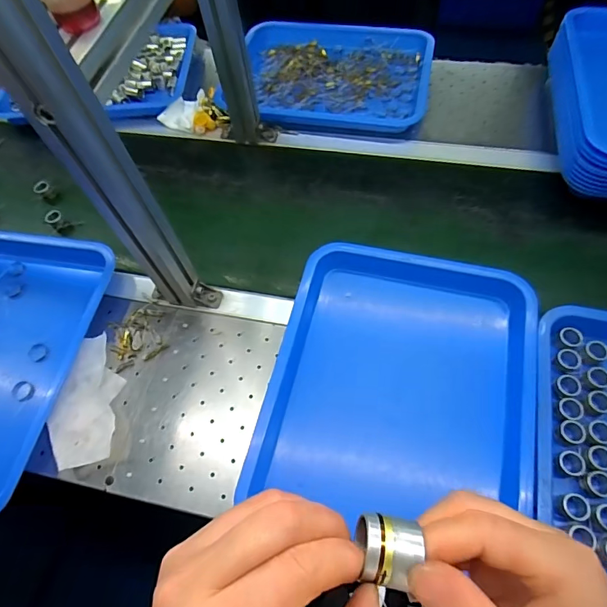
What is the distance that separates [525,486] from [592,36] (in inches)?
34.15

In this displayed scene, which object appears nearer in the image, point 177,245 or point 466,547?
point 466,547

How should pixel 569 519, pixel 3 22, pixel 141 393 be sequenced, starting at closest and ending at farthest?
1. pixel 3 22
2. pixel 569 519
3. pixel 141 393

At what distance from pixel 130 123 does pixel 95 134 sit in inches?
18.25

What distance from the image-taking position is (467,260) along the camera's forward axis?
0.631 meters

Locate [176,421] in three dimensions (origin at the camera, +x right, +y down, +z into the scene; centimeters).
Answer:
(-15.8, 14.7, 52.2)

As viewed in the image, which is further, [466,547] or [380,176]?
[380,176]

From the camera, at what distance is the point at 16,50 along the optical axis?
276mm

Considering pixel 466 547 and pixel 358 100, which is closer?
pixel 466 547

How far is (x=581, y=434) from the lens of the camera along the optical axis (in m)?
0.461

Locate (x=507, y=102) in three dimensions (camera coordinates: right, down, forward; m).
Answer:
(0.368, -0.363, 0.757)

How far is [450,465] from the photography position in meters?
0.467

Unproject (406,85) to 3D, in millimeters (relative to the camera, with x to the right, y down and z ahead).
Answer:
(193, -409, 787)

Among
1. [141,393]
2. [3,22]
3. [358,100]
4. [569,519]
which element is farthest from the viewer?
[358,100]

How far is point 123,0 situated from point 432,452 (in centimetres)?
54.0

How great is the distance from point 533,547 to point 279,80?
836 mm

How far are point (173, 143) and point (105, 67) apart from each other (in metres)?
0.442

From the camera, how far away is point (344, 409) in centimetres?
50.9

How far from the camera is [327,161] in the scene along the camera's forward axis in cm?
71.3

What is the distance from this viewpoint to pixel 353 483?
473 mm

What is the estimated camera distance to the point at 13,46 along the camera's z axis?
0.274 m

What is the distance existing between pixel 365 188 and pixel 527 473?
46.3 cm

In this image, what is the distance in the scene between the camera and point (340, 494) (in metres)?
0.468
